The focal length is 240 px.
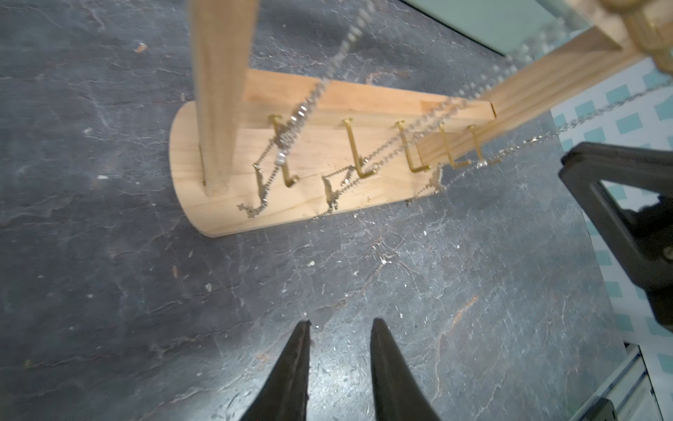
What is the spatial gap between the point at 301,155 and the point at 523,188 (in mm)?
386

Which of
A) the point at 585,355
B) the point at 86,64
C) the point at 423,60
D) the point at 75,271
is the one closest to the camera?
the point at 75,271

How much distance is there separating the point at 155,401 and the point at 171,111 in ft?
0.54

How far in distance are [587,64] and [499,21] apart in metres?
0.31

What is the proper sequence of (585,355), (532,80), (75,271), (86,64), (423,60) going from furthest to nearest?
(585,355) > (423,60) > (532,80) > (86,64) > (75,271)

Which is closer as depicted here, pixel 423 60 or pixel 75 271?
pixel 75 271

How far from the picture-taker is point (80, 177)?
134 millimetres

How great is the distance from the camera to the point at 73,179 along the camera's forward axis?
0.433 ft

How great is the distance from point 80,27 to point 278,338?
0.23m

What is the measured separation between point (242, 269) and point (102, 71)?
0.15 metres

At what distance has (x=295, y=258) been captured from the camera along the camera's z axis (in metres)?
0.18

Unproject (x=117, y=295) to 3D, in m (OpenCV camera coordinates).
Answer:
(-0.123, 0.047, 0.130)

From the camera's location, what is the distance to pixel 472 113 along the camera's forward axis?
181 mm

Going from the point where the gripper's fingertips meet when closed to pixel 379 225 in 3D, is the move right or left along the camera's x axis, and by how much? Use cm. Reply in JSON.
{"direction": "right", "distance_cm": 3.8}

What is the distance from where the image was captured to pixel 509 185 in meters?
0.36

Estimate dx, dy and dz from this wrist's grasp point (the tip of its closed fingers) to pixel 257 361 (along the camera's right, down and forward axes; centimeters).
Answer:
(-5.4, 4.6, 5.9)

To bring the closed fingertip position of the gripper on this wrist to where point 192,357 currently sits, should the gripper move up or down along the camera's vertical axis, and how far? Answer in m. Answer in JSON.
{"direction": "down", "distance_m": 0.034}

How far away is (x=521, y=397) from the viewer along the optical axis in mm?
266

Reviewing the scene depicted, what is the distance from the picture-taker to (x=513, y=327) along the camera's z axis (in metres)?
0.29

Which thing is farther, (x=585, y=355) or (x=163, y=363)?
(x=585, y=355)

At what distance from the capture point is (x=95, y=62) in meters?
0.15

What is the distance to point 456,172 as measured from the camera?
0.998 ft

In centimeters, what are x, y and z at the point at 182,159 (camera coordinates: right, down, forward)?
(-10.2, -2.8, 15.4)

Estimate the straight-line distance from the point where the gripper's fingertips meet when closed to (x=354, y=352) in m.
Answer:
0.11

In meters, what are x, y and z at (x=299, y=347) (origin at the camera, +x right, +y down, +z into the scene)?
(-0.013, 0.044, 0.078)

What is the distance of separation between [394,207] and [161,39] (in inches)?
9.06

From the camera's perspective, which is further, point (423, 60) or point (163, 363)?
point (423, 60)
